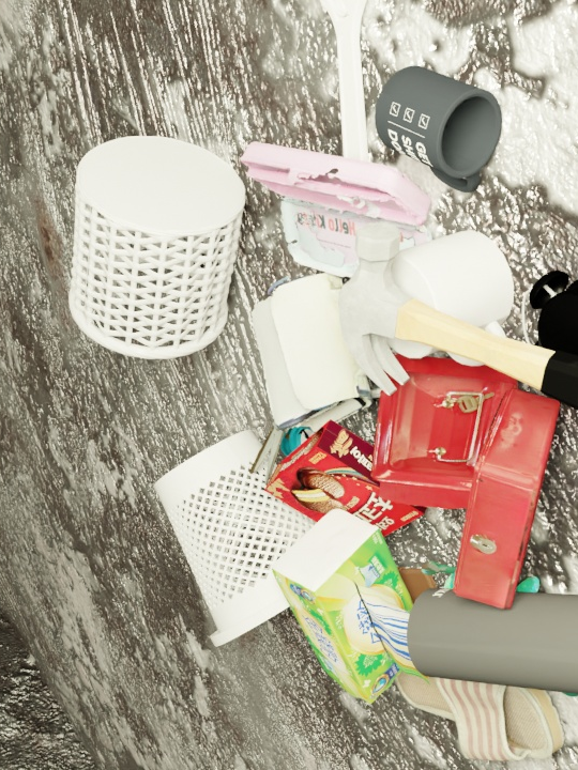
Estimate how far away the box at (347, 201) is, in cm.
94.0
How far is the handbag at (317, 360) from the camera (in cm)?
100.5
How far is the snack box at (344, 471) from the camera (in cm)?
106.6
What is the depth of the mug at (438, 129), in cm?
81.1
